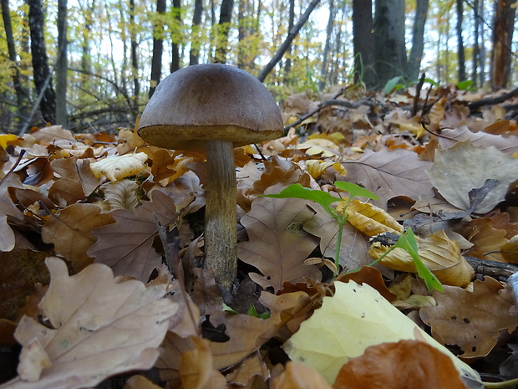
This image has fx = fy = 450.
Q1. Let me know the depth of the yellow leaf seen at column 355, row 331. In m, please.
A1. I'd say 0.175 m.

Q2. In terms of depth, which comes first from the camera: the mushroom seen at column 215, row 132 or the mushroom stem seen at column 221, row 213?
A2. The mushroom is in front.

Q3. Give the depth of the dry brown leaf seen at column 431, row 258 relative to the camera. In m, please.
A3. 0.234 m or so.

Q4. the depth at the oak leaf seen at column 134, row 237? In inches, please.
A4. 10.1 in or so.

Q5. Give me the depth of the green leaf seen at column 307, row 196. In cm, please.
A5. 22.5 cm or so.

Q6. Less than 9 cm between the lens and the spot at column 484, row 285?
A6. no

